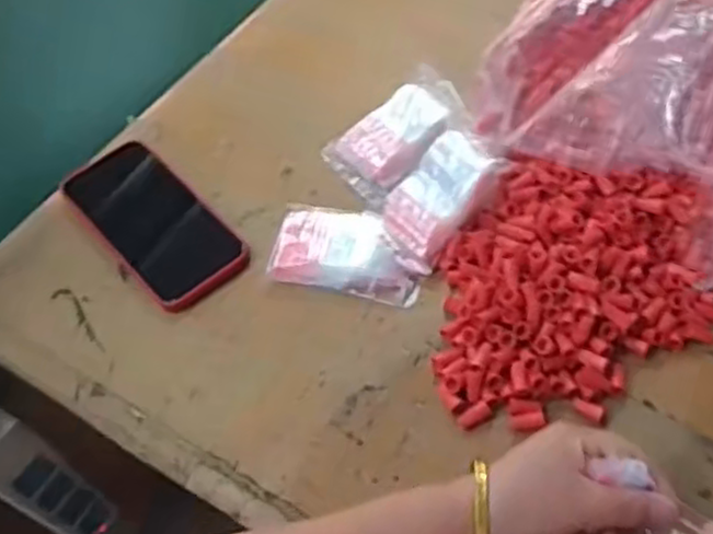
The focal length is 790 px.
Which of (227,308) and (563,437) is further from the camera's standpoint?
(227,308)

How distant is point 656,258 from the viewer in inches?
22.19

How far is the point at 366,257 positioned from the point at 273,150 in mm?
157

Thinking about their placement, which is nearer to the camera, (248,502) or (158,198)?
(248,502)

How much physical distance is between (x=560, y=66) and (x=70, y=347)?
0.43m

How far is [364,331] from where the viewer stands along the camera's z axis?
58.6 centimetres

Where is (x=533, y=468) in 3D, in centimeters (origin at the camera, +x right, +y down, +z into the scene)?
(10.2, 11.6, 44.1)

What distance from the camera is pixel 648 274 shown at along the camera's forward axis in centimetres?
56.0

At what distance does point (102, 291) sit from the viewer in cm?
63.9

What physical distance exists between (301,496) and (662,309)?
28.4 centimetres

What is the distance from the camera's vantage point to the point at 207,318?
614 mm

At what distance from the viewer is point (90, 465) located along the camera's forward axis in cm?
107.3

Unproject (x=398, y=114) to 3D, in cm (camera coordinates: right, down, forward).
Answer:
(3.6, -13.0, 67.7)

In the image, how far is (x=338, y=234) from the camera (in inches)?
24.37

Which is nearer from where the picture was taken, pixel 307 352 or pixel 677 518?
pixel 677 518

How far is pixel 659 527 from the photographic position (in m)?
0.42

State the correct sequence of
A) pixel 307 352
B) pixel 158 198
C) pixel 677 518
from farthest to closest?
pixel 158 198, pixel 307 352, pixel 677 518

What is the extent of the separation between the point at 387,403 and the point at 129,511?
0.66 meters

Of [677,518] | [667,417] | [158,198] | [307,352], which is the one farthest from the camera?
[158,198]

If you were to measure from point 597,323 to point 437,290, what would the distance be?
0.407ft

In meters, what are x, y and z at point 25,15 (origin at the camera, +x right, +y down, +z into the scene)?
(-0.572, -0.438, 1.468)

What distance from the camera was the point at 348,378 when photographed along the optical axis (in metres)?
0.56

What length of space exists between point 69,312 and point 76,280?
2.8cm
